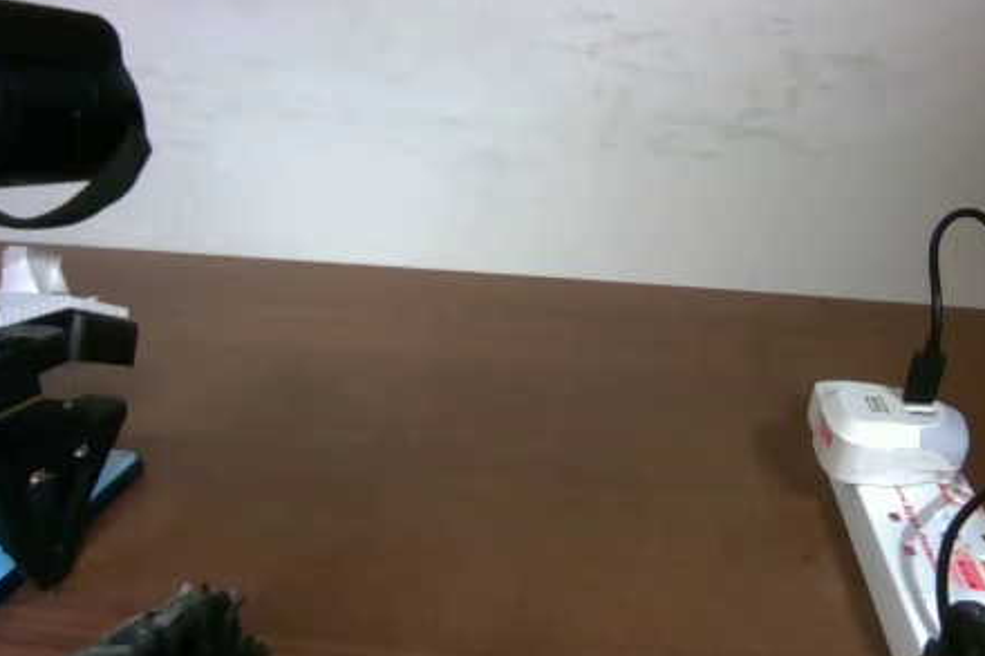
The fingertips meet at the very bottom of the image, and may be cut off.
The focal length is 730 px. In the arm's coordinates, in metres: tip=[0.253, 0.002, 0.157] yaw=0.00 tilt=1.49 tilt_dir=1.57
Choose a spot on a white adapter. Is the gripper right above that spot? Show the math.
White adapter: at (892, 448)
Spot straight below the gripper: below the image
Offset right in the image ≈ 0.147 m
Offset up in the image ≈ 0.221 m
Image right, in the arm's axes = (cos(yaw), sin(yaw)) = (cos(0.00), sin(0.00)) = (1.000, 0.000)
Image up, in the arm's axes = (-sin(yaw), cos(yaw)) = (0.000, 1.000)
Move = offset right × image right + offset up × image up = 0.147 × (1.000, 0.000) + 0.221 × (0.000, 1.000) = (0.147, 0.221) m
Target = tip + move = (0.253, 0.002) + (0.147, 0.221) = (0.400, 0.223) m
Length of the move = √(0.147² + 0.221²) = 0.265 m
Lined up (within 0.02 m)? 0.265 ≥ 0.02, so no
